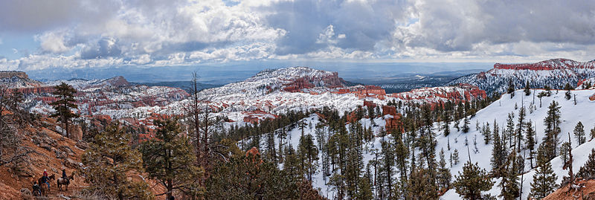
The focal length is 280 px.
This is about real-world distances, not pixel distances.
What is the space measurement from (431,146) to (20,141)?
221 feet

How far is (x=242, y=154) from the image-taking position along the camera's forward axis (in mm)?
22859

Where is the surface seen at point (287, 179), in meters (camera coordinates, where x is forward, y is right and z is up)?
(21.34, -0.76, -6.01)

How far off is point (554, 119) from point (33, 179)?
9254 cm

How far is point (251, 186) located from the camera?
20.2 meters

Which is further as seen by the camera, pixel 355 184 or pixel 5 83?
pixel 355 184

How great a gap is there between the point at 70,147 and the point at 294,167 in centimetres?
2468

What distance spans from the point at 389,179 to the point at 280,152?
39268 mm

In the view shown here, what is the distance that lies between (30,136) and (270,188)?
73.1ft

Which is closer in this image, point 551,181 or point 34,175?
point 34,175

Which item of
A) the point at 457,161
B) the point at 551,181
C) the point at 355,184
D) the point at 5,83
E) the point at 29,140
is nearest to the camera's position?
the point at 5,83

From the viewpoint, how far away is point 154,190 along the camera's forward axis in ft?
83.0

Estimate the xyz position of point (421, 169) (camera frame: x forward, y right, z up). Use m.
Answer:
(33.81, 14.82, -8.37)

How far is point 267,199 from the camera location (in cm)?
1912

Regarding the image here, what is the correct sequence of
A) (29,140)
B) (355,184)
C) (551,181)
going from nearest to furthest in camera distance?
1. (29,140)
2. (551,181)
3. (355,184)

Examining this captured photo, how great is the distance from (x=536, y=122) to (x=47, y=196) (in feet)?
332

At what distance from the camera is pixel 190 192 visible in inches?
717

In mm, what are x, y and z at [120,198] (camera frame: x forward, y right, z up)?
(16344, -10216, -5678)

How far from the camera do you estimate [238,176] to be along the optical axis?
19.5m

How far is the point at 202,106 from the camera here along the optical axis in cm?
1825

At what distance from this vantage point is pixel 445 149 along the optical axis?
252 feet

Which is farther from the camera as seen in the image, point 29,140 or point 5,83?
point 29,140

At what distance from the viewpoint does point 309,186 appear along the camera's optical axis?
107 ft
